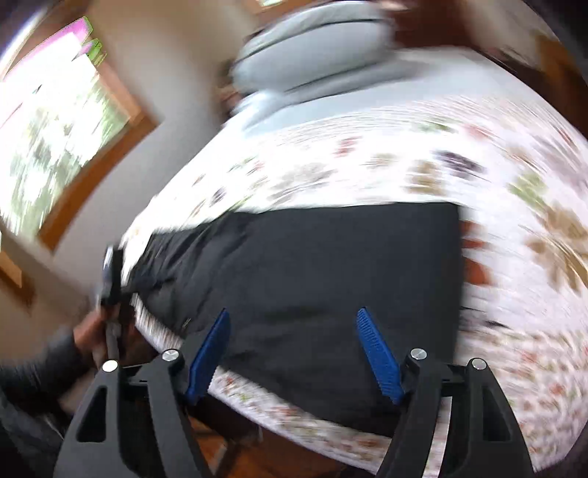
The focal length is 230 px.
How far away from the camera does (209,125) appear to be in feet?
6.761

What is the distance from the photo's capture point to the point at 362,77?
2.193 feet

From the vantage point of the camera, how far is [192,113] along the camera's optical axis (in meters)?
1.846

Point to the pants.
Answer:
[330,276]

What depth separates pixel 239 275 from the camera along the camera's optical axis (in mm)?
316

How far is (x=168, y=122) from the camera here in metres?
1.639

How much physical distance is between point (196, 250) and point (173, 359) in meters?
0.369

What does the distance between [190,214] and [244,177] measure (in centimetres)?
20.1

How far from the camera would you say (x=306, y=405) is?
18.9 centimetres

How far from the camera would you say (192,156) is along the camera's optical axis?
192.4cm

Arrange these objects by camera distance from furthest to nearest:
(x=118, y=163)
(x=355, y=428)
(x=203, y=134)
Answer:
(x=203, y=134) → (x=118, y=163) → (x=355, y=428)

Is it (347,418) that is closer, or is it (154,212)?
(347,418)

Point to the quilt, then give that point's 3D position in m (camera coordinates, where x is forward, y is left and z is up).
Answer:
(404, 146), at (0.378, -0.222, 0.206)

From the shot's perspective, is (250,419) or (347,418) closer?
(347,418)

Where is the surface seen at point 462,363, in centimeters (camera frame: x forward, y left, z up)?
(14.6, -15.8, -10.5)

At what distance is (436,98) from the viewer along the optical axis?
1.433 ft

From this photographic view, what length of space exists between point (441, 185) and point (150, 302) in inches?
22.54

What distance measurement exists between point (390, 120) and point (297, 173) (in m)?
0.283

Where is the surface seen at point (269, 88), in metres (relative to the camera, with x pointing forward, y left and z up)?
(0.881, 0.110, 0.776)
